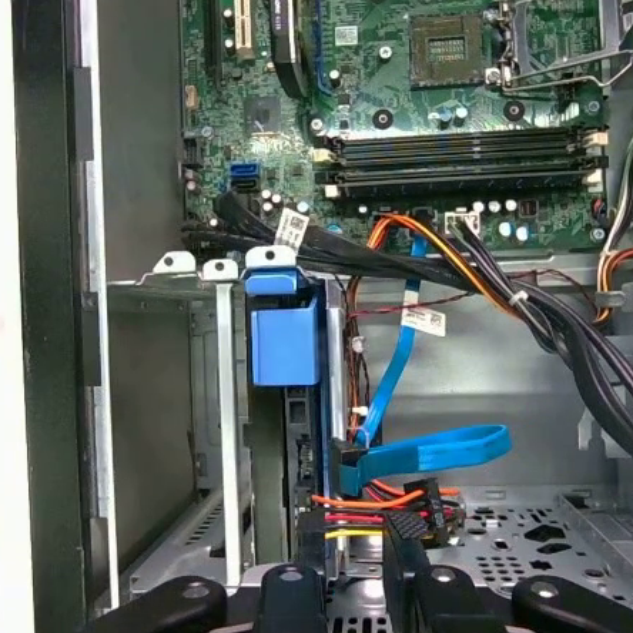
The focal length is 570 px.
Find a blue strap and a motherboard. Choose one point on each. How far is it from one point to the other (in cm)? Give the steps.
Blue strap: at (476, 445), depth ≈ 17.4 cm
Motherboard: at (347, 99), depth ≈ 33.3 cm
Difference across the image ≈ 17.3 cm
Depth difference = 33.3 - 17.4 = 15.9 cm
Total distance = sqrt(difference across the image^2 + depth difference^2) = sqrt(17.3^2 + 15.9^2) = 23.5 cm
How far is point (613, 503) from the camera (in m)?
0.327
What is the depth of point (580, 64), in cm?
31.7
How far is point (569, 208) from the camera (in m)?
0.323
